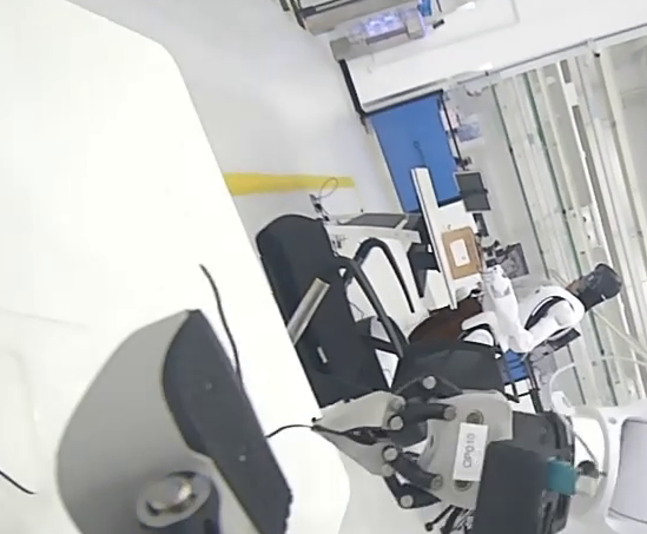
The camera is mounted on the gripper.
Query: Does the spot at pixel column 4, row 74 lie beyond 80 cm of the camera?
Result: No.
